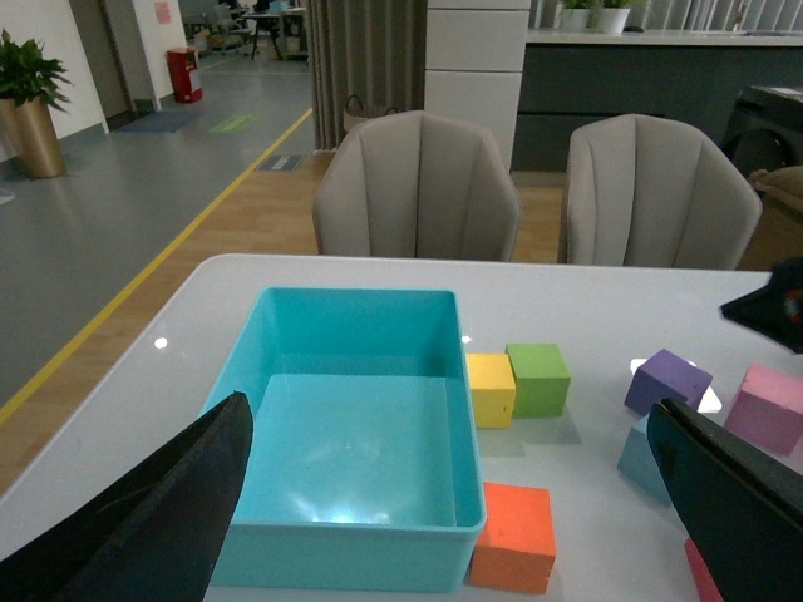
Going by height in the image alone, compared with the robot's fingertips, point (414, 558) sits lower.
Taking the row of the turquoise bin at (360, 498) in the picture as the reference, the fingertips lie above it.
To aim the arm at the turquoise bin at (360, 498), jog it 47 millimetres to the left and 334 millimetres down.
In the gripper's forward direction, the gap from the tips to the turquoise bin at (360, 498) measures 251 millimetres.
